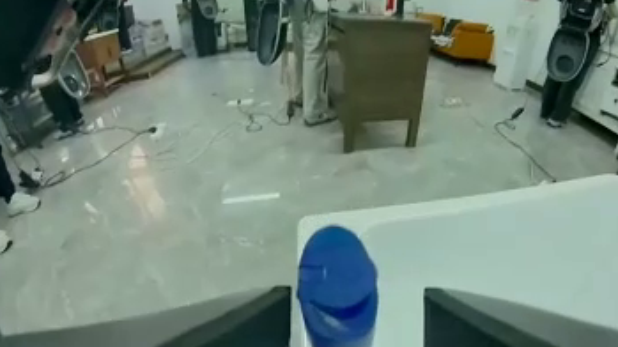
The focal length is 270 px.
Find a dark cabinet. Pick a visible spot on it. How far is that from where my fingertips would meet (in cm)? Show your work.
Where the fingertips would meet: at (330, 282), depth ≈ 10.7 cm
Dark cabinet: at (381, 78), depth ≈ 143.0 cm
Forward = object depth - fingertip depth = 143.0 - 10.7 = 132.3 cm
Right of the fingertips ≈ 19.8 cm
Down from the fingertips ≈ -47.9 cm
Total distance = sqrt(forward^2 + right^2 + down^2) = sqrt(132.3^2 + 19.8^2 + (-47.9)^2) = 142.1 cm
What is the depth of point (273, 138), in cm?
183.2
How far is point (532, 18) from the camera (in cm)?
257.1
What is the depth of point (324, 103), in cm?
198.9
